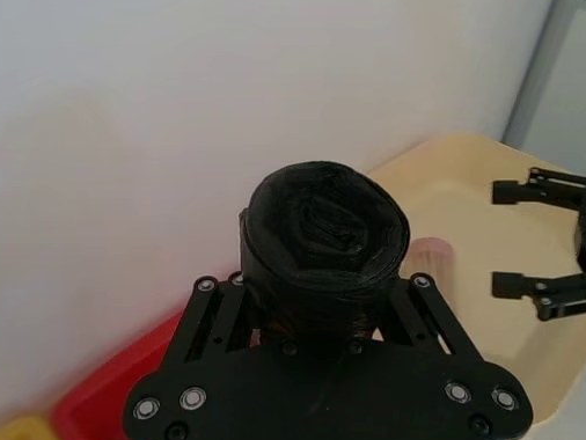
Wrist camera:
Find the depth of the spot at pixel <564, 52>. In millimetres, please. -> 691 mm.
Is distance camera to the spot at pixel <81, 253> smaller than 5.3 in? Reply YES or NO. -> NO.
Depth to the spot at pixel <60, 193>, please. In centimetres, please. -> 24.9 cm.
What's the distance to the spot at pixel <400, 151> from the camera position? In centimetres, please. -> 53.8 cm.
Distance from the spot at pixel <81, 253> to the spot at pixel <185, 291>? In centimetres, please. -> 10.5 cm.
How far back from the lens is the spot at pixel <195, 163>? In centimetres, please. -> 31.1 cm.
